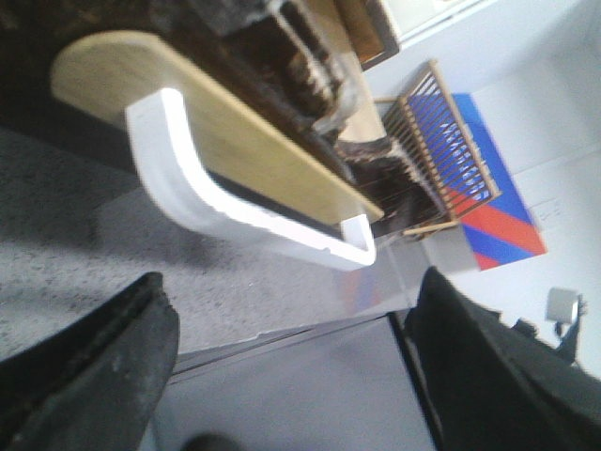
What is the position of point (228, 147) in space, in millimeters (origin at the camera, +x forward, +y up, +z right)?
(144, 18, -23)

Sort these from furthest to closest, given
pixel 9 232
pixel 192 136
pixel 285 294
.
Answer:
pixel 285 294
pixel 9 232
pixel 192 136

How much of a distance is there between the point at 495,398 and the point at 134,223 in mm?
288

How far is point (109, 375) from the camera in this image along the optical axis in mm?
76

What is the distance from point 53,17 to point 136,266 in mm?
240

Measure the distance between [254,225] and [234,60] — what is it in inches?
1.78

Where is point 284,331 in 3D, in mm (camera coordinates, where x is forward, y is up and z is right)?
(455, -125, -17)

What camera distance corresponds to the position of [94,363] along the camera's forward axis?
2.84 inches

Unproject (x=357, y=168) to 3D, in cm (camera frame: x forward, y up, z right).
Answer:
(20.0, 1.6, 2.4)

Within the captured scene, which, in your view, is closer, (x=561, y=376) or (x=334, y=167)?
(x=561, y=376)

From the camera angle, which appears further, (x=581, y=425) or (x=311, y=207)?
(x=311, y=207)

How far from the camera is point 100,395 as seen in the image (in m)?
0.074

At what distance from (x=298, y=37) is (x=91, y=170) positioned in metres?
0.238

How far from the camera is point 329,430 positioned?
1.647 ft

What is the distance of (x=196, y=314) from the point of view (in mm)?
344

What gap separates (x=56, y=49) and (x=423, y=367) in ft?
0.347

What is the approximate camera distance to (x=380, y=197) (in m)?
0.244

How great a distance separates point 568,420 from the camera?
0.209ft

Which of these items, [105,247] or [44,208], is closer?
[44,208]

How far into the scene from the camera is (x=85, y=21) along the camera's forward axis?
0.092 m

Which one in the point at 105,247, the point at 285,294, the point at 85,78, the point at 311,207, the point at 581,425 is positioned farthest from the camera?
the point at 285,294

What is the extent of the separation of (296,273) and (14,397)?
47.7 centimetres

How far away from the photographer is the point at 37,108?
0.356ft
